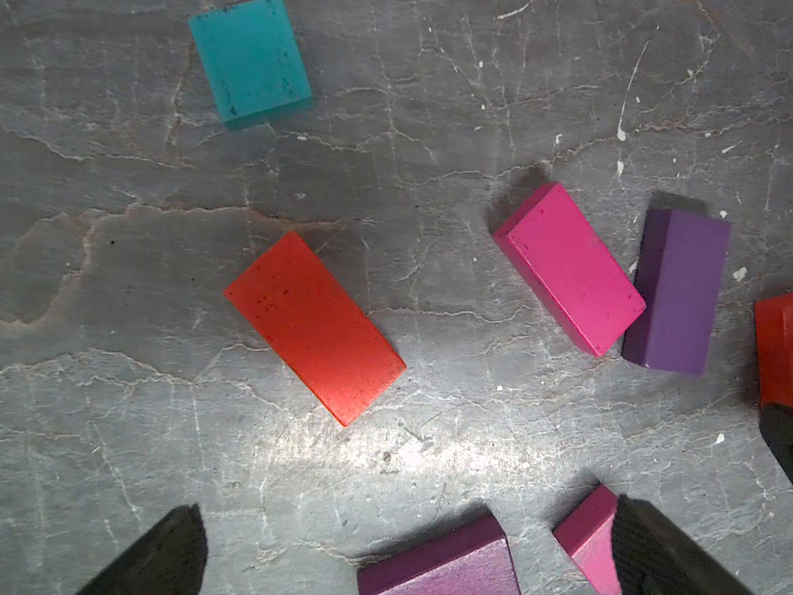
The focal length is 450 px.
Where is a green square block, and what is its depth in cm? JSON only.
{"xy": [247, 48], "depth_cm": 14.0}
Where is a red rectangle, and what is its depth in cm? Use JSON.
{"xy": [288, 295], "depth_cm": 15.0}
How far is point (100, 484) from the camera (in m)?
0.16
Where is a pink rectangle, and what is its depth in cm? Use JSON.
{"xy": [553, 247], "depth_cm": 16.8}
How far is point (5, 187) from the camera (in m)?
0.14
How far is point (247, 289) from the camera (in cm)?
14.7
